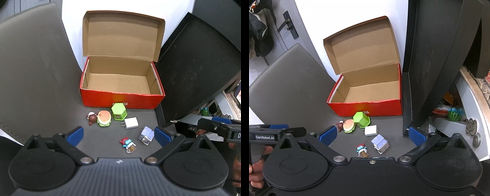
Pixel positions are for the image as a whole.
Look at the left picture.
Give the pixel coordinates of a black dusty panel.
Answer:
[195, 75]

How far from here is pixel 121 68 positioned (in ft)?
1.500

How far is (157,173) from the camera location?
3.8 centimetres

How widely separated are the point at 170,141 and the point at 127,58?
40.8cm

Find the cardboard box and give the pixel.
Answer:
[122, 97]

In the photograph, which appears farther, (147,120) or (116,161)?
(147,120)

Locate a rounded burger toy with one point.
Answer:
(103, 118)

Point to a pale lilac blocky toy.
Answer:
[146,135]

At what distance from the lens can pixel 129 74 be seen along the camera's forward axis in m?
0.492

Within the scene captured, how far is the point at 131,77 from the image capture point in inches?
19.26

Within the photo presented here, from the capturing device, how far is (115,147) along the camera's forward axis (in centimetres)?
32.3

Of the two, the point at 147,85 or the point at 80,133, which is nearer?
the point at 80,133

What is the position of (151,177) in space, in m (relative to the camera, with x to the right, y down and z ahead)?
(0.018, 0.042, 0.036)

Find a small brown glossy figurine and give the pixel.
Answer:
(92,118)

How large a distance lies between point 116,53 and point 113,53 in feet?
0.044

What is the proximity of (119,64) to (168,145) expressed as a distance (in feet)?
1.405

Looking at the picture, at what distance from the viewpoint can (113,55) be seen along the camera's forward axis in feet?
1.287

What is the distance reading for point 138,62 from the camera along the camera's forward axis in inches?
16.80

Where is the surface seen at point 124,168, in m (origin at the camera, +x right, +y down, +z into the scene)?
(0.003, 0.040, 0.044)

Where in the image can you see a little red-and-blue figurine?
[127, 142]

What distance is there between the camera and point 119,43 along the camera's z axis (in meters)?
0.353

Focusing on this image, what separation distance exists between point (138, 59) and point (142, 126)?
0.305 metres

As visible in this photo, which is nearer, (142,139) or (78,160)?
(78,160)
